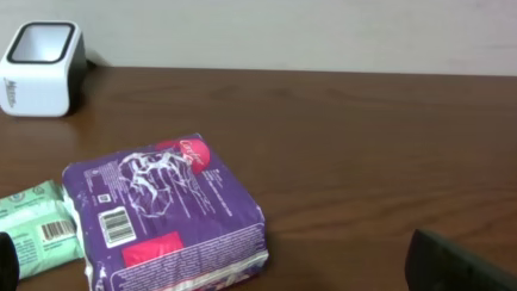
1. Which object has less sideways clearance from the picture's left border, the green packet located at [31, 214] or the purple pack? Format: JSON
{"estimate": "the green packet"}
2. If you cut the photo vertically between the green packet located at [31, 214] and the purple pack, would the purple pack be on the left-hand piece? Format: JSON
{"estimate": "no"}
